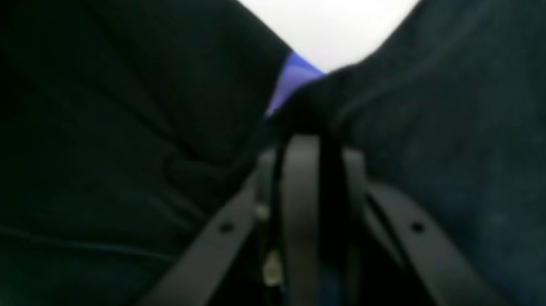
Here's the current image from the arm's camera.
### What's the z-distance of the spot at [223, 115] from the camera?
15.4 centimetres, roughly.

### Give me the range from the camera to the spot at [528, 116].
Approximately 14.1 centimetres.

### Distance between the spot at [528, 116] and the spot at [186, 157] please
Straight line: 12.3 centimetres.

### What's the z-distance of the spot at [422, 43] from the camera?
The spot at [422, 43] sits about 15.2 centimetres away.

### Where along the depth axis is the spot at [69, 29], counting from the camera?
That's 17.0 centimetres.

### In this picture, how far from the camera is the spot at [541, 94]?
Its depth is about 14.0 centimetres.

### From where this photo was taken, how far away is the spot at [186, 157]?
I'd estimate 15.4 centimetres.

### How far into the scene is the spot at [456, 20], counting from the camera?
Close to 15.0 centimetres.

